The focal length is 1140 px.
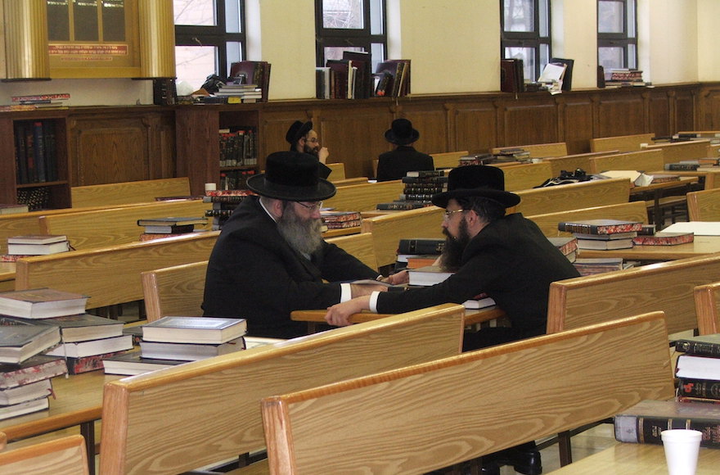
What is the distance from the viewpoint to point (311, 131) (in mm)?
9469

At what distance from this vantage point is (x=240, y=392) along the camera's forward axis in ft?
7.77

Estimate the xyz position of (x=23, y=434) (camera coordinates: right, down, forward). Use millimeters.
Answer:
(-700, 409, 2367)

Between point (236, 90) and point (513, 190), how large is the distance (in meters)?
2.47

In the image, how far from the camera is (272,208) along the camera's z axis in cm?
429

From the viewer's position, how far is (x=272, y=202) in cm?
430

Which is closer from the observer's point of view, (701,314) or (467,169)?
(701,314)

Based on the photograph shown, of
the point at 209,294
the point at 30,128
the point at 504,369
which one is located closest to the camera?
the point at 504,369

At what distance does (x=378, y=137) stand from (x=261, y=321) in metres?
7.51

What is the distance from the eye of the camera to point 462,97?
12.3 m

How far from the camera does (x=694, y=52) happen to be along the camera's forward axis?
1631 centimetres

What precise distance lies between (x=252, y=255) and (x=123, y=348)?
3.76 feet

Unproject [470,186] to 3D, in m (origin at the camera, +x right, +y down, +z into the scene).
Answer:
(0.40, -0.18, 4.09)

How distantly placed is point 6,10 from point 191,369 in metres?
6.61

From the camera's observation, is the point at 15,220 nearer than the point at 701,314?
No

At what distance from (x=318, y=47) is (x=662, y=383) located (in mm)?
8979

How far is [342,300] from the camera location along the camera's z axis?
4.10 m

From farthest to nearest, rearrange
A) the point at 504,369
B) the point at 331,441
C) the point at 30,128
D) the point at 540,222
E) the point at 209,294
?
the point at 30,128 → the point at 540,222 → the point at 209,294 → the point at 504,369 → the point at 331,441

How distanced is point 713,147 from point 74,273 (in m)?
8.62

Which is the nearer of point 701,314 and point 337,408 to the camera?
point 337,408

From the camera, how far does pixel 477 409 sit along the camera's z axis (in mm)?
2186

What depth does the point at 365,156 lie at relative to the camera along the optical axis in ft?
37.3

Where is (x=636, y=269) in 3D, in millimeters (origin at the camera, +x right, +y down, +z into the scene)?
(859, 100, 3531)
